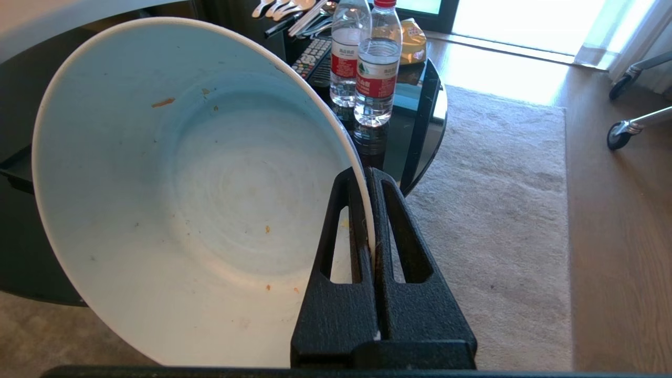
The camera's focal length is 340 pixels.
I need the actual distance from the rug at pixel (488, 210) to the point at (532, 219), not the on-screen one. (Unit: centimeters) Approximately 12.6 cm.
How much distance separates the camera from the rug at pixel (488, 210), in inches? Approximately 40.0 in.
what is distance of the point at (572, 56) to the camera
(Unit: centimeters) Its depth is about 163.7 cm.
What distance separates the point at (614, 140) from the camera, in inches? Around 47.0 in.
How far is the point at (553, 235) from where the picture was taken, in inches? Somewhere near 37.7 in.
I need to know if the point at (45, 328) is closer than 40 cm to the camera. Nope
